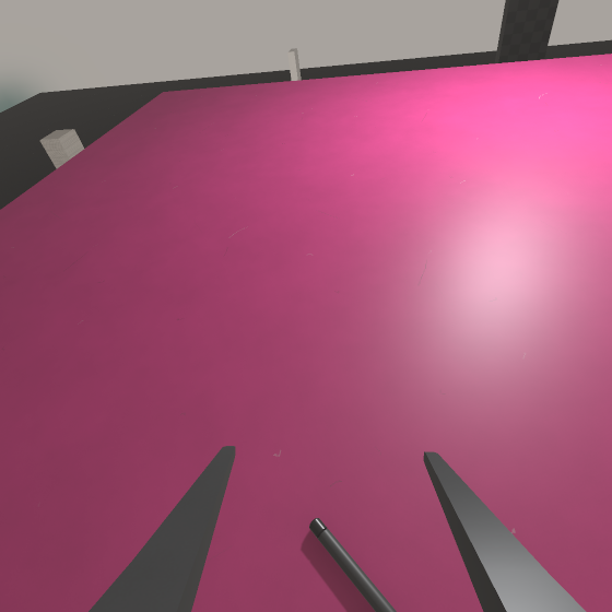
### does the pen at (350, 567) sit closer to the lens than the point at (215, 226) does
Yes.

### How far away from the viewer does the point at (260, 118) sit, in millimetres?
747

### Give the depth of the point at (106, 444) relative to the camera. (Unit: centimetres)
28.8

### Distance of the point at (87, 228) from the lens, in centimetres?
52.5

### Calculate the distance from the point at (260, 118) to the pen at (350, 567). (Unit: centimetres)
73.5

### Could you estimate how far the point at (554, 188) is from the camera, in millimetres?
450

